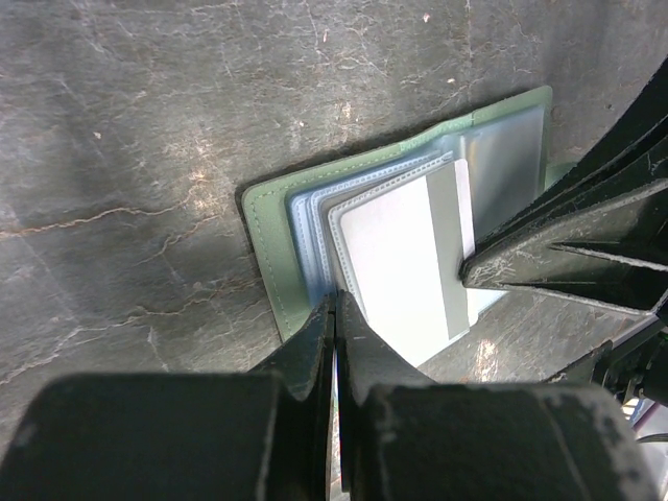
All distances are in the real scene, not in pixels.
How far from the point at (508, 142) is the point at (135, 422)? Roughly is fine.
7 in
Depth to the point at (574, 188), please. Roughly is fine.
6 in
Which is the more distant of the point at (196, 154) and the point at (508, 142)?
the point at (508, 142)
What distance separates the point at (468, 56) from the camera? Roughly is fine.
6 in
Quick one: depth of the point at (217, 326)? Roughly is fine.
5 in
